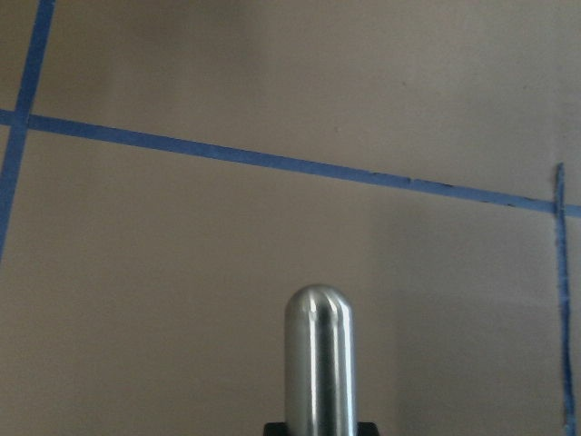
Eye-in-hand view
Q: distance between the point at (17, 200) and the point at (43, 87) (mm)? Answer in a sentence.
In the real scene, the point at (17, 200) and the point at (43, 87) are separated by 73 mm, point to point.
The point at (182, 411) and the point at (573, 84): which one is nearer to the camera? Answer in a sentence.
Depth-wise, of the point at (182, 411) and the point at (573, 84), the nearer is the point at (182, 411).
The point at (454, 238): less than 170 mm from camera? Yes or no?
no
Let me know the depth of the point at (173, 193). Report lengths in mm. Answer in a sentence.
The camera sees the point at (173, 193) at a depth of 272 mm.
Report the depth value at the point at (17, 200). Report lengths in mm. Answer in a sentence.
Seen from the camera, the point at (17, 200) lies at a depth of 250 mm.
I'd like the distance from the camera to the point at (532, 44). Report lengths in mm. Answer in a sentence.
From the viewpoint of this photo, the point at (532, 44) is 356 mm away.
